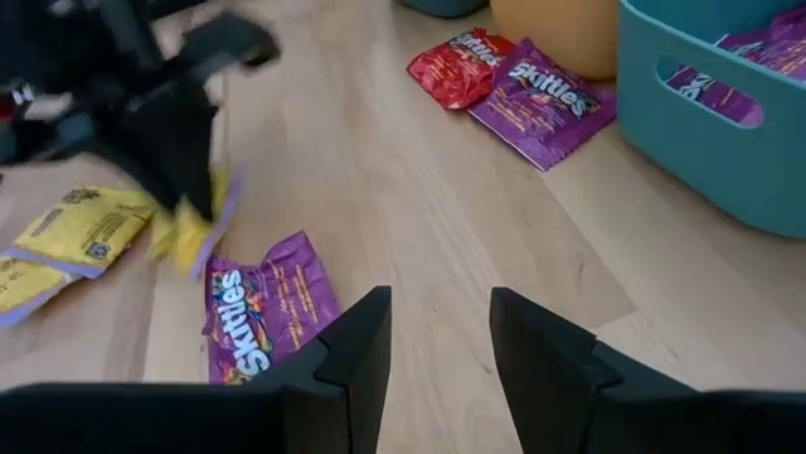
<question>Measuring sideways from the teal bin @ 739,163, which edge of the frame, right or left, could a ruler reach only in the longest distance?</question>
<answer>left</answer>
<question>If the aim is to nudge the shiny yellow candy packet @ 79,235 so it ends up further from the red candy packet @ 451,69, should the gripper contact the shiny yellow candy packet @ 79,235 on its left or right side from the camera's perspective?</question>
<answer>right</answer>
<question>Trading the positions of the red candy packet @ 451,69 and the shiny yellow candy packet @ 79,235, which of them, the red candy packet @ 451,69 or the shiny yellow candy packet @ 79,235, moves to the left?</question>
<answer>the red candy packet</answer>
